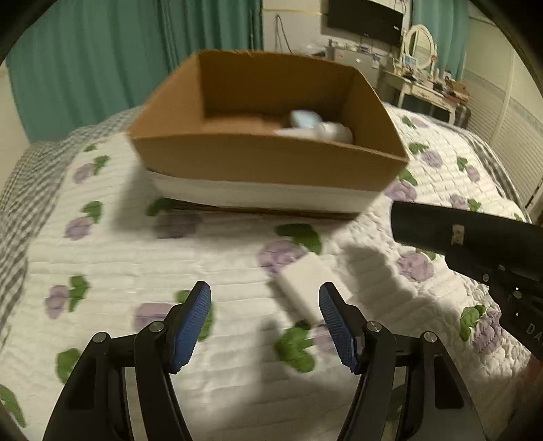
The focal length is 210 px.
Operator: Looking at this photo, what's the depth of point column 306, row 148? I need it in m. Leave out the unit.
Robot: 0.127
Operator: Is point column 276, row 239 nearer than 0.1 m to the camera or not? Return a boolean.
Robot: False
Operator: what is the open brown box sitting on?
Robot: The open brown box is sitting on the cloth-covered surface.
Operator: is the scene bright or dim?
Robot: bright
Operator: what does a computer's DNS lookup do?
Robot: It translates a domain name into an IP address.
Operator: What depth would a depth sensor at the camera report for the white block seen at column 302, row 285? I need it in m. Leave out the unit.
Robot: 0.156
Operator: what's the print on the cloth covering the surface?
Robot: purple flowers with green leaves
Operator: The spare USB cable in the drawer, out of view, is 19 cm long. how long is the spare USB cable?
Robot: The spare USB cable is 19 cm long.
